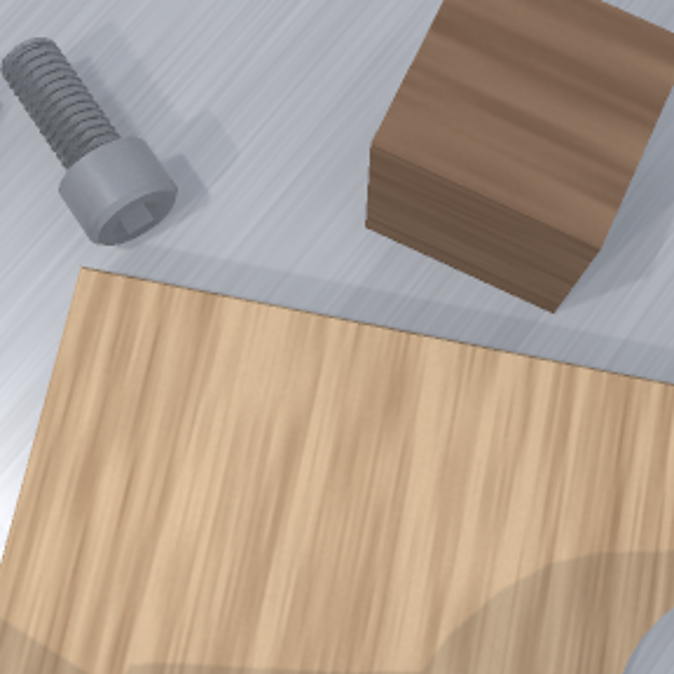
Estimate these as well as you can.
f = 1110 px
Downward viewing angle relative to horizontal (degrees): 76°
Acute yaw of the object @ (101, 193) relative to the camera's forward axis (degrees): 33°
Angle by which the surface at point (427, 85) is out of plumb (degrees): 90°
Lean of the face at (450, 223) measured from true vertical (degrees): 0°
